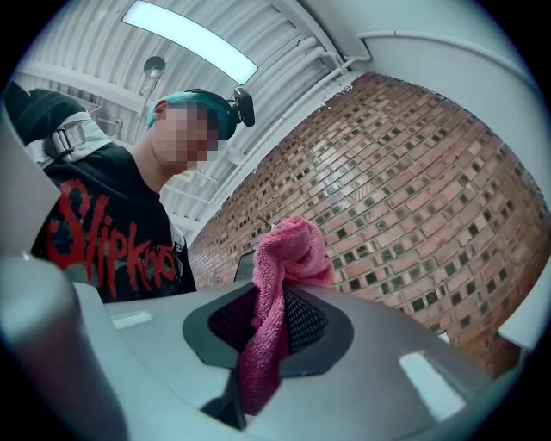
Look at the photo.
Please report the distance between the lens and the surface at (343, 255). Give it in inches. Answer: about 21.7 in
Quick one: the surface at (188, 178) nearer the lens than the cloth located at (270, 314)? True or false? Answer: false
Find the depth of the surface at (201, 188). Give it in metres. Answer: about 1.926 m
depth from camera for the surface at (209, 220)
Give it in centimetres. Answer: about 191.8 cm
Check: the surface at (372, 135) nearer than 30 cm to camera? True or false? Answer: false
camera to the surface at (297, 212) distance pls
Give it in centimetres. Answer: about 81.1 cm
